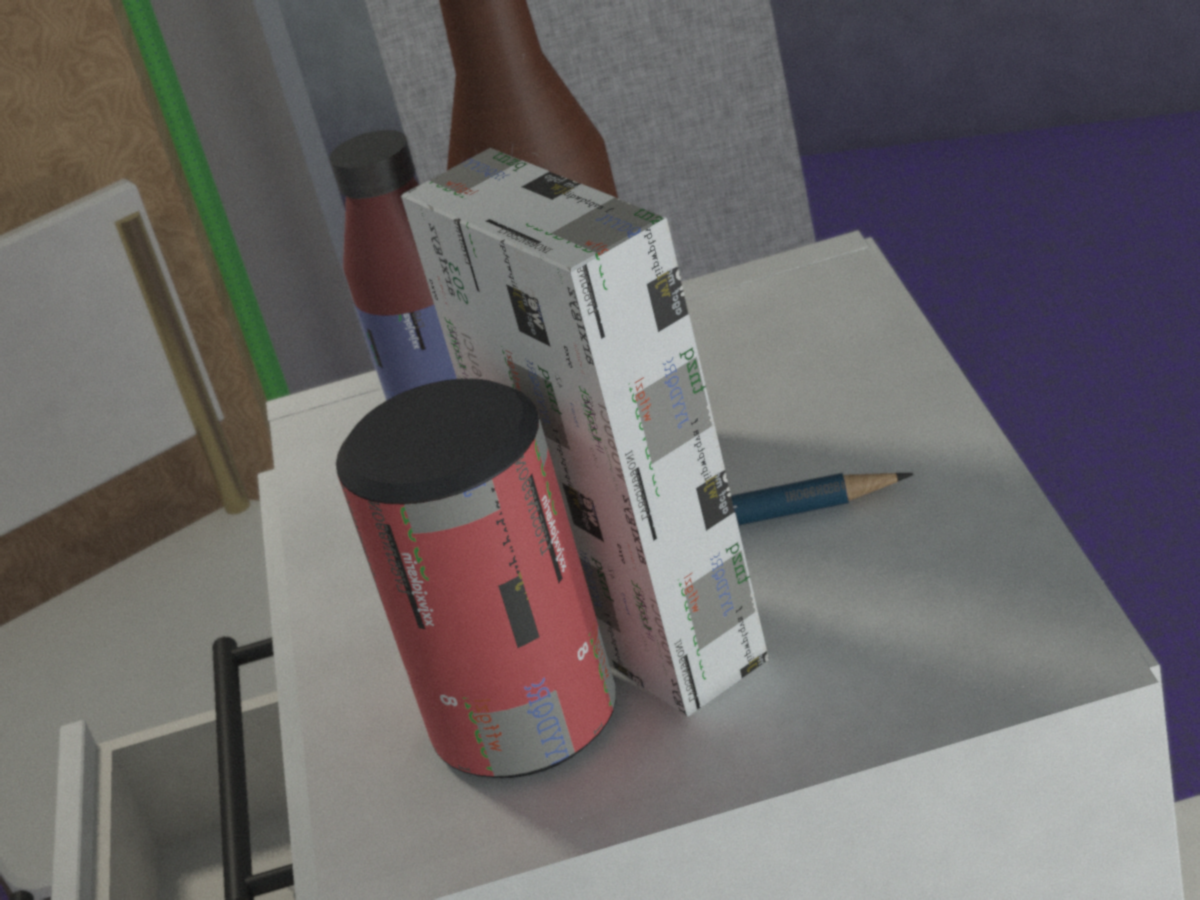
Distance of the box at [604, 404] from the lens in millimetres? 659
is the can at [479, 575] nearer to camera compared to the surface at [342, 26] Yes.
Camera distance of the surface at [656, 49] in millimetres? 2298
